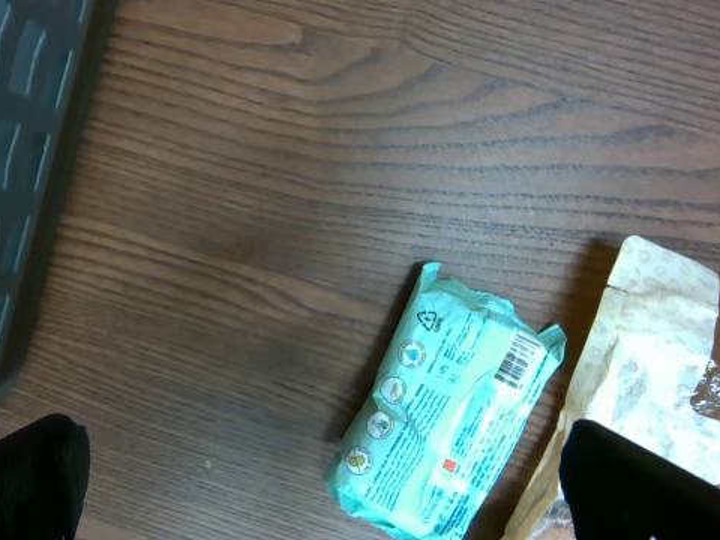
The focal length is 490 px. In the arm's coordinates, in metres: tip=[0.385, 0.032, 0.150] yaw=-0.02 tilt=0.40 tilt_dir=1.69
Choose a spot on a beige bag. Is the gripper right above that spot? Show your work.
Beige bag: at (684, 375)
Going straight down, the gripper lands at: (334, 319)
Gap right in the image ≈ 0.145 m
Gap up in the image ≈ -0.013 m
Image right, in the arm's axes = (cos(yaw), sin(yaw)) = (cos(-0.02), sin(-0.02)) = (1.000, -0.020)
Image up, in the arm's axes = (-sin(yaw), cos(yaw)) = (0.020, 1.000)
Move = gap right × image right + gap up × image up = 0.145 × (1.000, -0.020) + (-0.013) × (0.020, 1.000) = (0.145, -0.016) m
New position = tip + move = (0.385, 0.032) + (0.145, -0.016) = (0.530, 0.016) m
Distance to move = √(0.145² + (-0.016)²) = 0.146 m
Lined up (within 0.02 m)? 0.146 ≥ 0.02, so no
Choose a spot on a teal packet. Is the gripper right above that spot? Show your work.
Teal packet: at (431, 437)
Going straight down, the gripper lands at: (334, 319)
Gap right in the image ≈ 0.047 m
Gap up in the image ≈ -0.051 m
Image right, in the arm's axes = (cos(yaw), sin(yaw)) = (cos(-0.02), sin(-0.02)) = (1.000, -0.020)
Image up, in the arm's axes = (-sin(yaw), cos(yaw)) = (0.020, 1.000)
Move = gap right × image right + gap up × image up = 0.047 × (1.000, -0.020) + (-0.051) × (0.020, 1.000) = (0.046, -0.052) m
New position = tip + move = (0.385, 0.032) + (0.046, -0.052) = (0.431, -0.020) m
Distance to move = √(0.046² + (-0.052)²) = 0.069 m
Lined up (within 0.02 m)? 0.069 ≥ 0.02, so no
